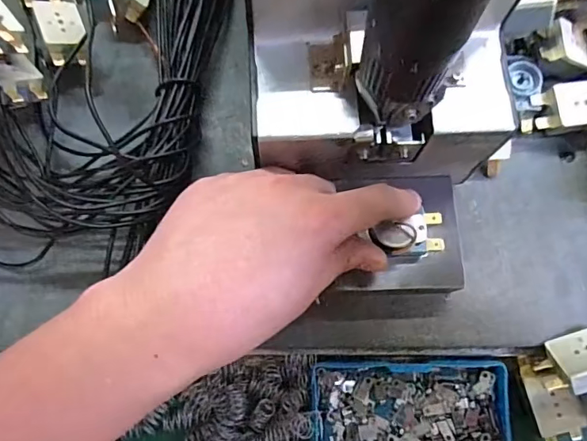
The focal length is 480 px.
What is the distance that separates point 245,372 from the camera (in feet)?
0.965

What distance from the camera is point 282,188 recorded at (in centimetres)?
21.3

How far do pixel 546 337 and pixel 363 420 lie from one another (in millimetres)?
119

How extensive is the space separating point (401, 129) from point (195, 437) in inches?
8.45

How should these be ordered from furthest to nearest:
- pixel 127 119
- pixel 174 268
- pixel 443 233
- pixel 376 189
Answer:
pixel 127 119 > pixel 443 233 > pixel 376 189 > pixel 174 268

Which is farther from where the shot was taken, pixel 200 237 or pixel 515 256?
pixel 515 256

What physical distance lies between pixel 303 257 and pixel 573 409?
0.208 m

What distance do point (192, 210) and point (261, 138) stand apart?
5.0cm

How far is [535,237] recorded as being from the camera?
30.1 cm

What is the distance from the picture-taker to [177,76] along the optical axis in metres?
0.291

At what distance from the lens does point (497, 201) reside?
309 mm

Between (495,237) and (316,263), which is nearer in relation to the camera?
(316,263)

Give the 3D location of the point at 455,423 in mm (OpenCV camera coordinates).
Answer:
(98, 123, 291)

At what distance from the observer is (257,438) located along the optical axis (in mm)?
279

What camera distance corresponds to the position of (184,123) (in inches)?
11.50

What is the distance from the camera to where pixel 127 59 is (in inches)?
13.05

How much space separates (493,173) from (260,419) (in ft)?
0.698

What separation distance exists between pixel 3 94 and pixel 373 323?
0.267 m

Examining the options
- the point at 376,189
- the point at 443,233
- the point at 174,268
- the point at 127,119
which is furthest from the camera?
the point at 127,119

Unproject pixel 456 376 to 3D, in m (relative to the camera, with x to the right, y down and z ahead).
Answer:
(0.101, 0.097, 0.297)

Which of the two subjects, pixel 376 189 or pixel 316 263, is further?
pixel 376 189

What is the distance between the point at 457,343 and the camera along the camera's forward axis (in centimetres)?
28.7

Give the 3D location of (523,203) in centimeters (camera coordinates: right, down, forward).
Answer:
(14.5, -1.1, 30.8)
